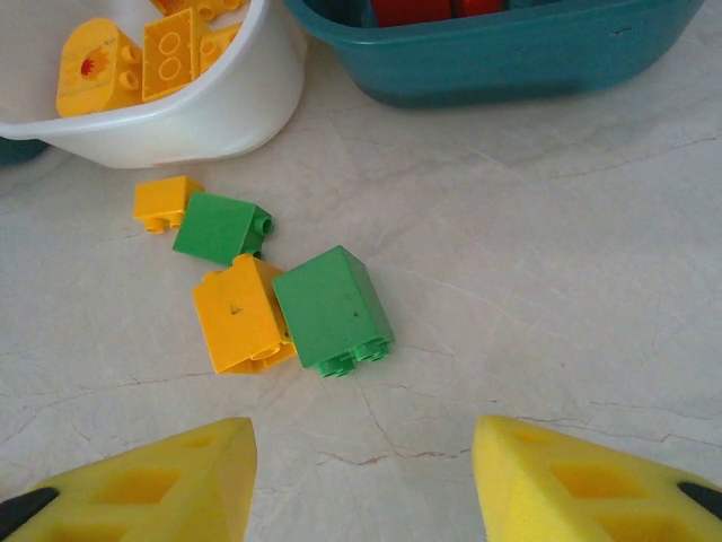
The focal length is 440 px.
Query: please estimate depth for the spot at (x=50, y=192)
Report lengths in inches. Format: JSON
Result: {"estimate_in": 10.7}
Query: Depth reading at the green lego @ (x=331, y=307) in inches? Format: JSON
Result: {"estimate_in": 6.5}
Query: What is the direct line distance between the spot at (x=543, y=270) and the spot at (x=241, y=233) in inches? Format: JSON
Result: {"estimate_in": 5.2}
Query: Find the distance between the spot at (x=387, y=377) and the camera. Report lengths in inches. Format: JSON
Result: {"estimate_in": 7.3}
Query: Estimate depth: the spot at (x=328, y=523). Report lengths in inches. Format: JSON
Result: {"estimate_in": 7.1}
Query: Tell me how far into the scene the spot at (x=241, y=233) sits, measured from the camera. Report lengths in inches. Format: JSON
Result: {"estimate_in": 8.0}
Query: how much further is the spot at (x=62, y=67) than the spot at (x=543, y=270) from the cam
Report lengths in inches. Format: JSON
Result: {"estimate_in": 2.5}
